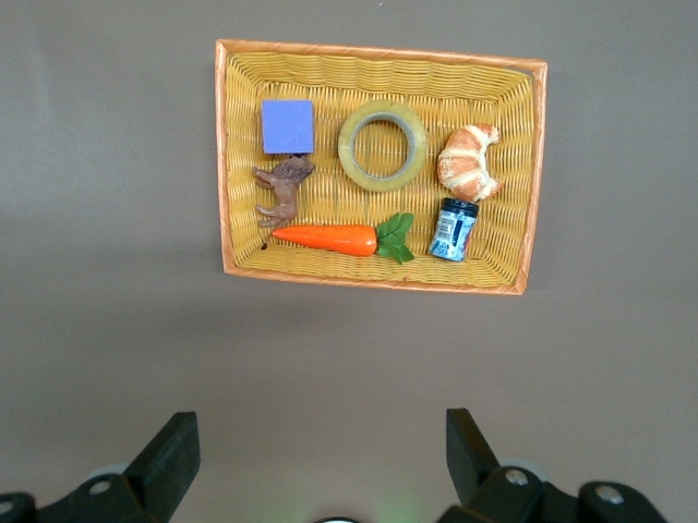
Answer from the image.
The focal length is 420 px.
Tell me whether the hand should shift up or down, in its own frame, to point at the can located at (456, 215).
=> Up.
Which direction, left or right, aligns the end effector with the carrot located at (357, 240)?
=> Right.
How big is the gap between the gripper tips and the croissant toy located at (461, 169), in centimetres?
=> 43.0 cm.
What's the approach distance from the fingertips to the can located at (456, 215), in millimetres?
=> 388 mm.
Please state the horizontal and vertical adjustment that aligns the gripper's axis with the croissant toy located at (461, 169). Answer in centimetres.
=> Right by 15.2 cm; up by 13.4 cm.
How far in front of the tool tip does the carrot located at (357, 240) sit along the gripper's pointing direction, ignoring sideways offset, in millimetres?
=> 408 mm.
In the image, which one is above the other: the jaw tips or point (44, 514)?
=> The jaw tips.
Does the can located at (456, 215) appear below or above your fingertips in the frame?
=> Above.
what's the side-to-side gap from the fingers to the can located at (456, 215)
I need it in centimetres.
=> Right by 14.9 cm.
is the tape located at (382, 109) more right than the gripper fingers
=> Yep.
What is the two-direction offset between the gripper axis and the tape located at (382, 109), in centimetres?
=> Right by 5.2 cm; up by 20.5 cm.
